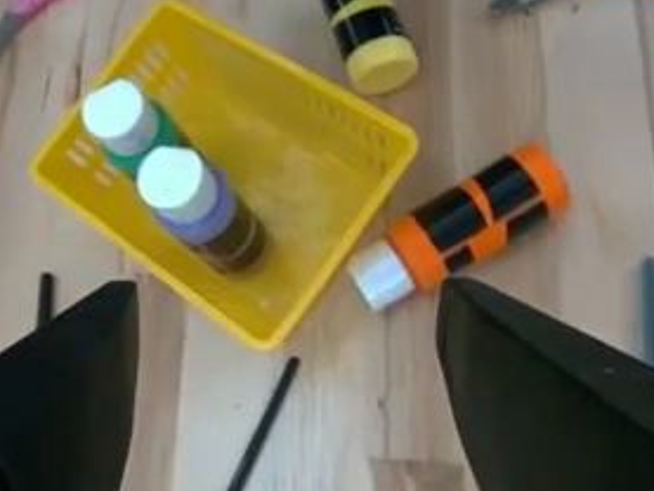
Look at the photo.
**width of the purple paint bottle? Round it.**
around 3cm

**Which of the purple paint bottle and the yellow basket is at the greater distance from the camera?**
the yellow basket

